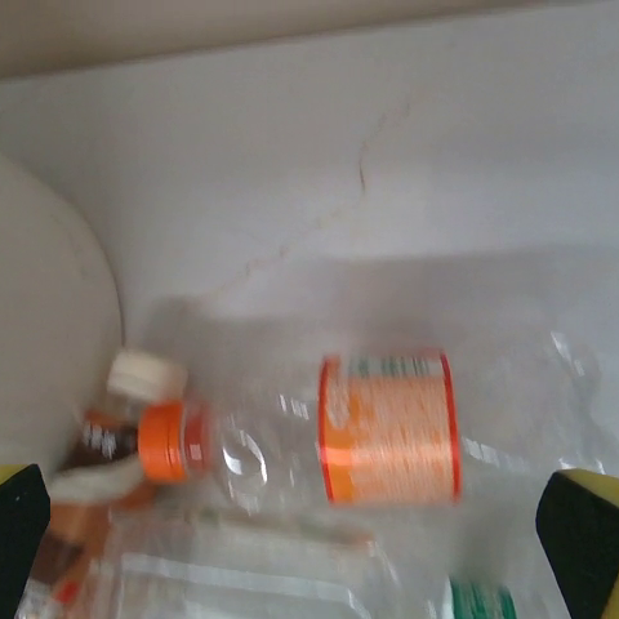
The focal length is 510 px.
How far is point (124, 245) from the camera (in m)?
0.26
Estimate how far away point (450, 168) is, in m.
0.22
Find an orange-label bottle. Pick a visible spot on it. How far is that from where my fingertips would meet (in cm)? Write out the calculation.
Where the fingertips would meet: at (292, 490), depth ≈ 9.4 cm
Orange-label bottle: at (384, 426), depth ≈ 15.2 cm
Ahead = object depth − fingertip depth = 15.2 − 9.4 = 5.8 cm
Right of the fingertips ≈ 2.9 cm
Down from the fingertips ≈ 0.1 cm
Total distance = √(ahead² + right² + down²) = √(5.8² + 2.9² + 0.1²) = 6.5 cm
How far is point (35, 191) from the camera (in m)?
0.22
